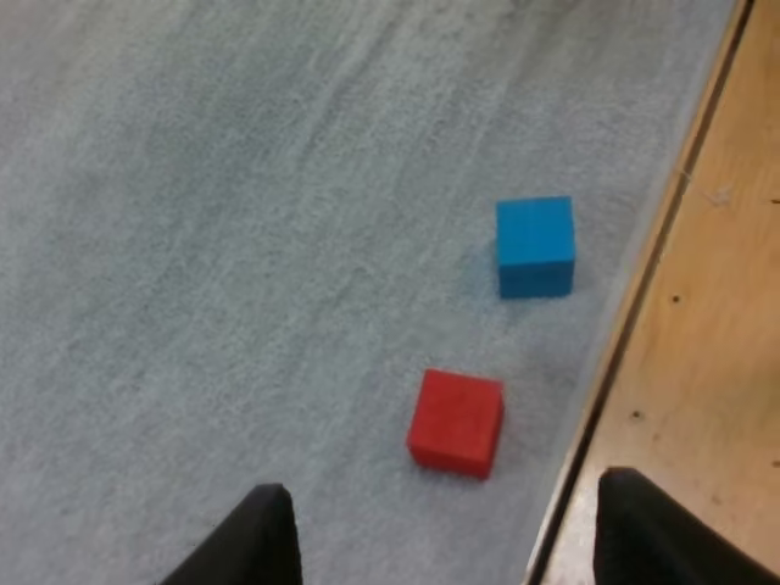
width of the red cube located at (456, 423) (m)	0.040
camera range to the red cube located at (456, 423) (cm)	35.2
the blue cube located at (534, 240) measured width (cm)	3.9
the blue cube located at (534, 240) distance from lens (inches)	15.2
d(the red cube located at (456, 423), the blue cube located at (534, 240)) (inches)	4.1
